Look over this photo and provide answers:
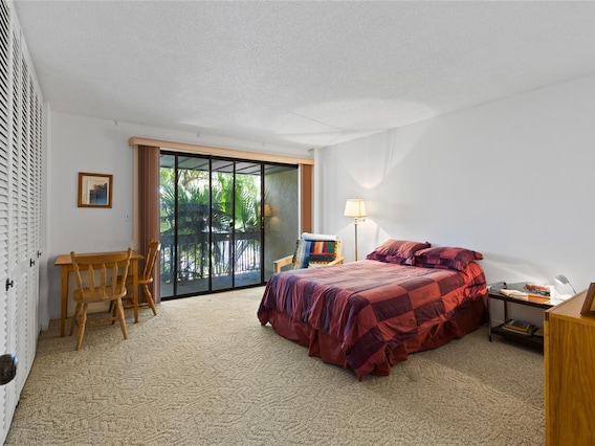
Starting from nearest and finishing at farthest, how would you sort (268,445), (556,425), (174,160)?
(556,425) → (268,445) → (174,160)

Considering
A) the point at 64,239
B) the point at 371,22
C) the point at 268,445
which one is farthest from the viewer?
the point at 64,239

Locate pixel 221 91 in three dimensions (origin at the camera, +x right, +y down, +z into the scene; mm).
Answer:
(-750, -1305, 3130)

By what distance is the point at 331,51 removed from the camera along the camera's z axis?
7.80 feet

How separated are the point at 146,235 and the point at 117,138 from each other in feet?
4.32

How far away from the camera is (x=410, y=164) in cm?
421

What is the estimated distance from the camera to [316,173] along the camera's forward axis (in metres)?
5.77

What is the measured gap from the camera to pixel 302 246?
4.81 meters

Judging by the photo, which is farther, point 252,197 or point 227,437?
point 252,197

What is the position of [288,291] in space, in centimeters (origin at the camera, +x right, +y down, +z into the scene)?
(-8, 67, 308)

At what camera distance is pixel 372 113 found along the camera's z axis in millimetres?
3750

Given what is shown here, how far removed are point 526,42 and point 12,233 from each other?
3550 mm

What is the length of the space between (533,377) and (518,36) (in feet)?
8.14

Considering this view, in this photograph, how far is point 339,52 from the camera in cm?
239

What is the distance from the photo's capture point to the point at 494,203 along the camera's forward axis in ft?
11.0

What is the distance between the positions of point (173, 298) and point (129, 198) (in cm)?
153

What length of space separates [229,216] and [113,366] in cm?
285

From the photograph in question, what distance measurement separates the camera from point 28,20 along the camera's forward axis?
2.07 metres

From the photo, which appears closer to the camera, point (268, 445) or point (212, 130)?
point (268, 445)

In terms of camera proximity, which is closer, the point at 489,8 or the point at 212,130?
the point at 489,8

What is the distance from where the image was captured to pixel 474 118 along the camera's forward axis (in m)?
3.53

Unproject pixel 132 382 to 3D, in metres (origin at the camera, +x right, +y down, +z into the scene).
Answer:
(-1.21, 1.18, 2.34)

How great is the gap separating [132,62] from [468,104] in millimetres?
3367
